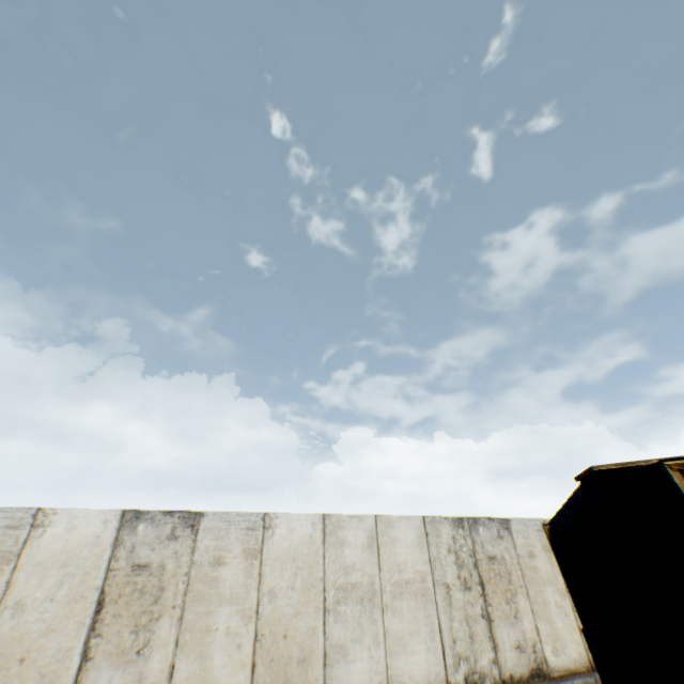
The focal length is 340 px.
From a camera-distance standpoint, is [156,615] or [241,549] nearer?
[156,615]

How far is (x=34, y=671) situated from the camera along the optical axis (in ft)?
15.5

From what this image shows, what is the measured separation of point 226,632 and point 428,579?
4.04 meters

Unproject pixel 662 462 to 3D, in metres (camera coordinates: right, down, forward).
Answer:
(3.19, 1.20, 3.41)

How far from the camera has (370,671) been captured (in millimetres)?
6039

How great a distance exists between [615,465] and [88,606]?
26.3ft

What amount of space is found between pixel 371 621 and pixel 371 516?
1.78 metres

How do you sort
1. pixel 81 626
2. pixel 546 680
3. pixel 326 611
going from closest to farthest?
pixel 81 626 < pixel 326 611 < pixel 546 680

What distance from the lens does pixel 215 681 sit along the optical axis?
17.4ft

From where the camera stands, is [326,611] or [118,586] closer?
[118,586]

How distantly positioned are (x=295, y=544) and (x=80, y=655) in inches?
134

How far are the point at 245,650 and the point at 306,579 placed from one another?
1361 millimetres

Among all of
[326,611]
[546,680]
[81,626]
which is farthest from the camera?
[546,680]

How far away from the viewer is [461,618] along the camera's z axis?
704 cm

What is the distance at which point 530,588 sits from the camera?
311 inches

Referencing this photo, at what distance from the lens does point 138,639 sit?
206 inches

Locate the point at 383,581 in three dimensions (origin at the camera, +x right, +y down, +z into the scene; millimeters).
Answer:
(827, 4823, 6875)

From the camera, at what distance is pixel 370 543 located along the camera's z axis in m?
7.18

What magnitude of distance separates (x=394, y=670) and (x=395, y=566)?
1.58 metres

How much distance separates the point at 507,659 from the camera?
6926 millimetres

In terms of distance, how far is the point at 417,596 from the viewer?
6.95 m

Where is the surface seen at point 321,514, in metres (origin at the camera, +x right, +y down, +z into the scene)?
(-0.43, 3.60, 7.14)

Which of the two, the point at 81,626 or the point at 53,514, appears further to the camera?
the point at 53,514
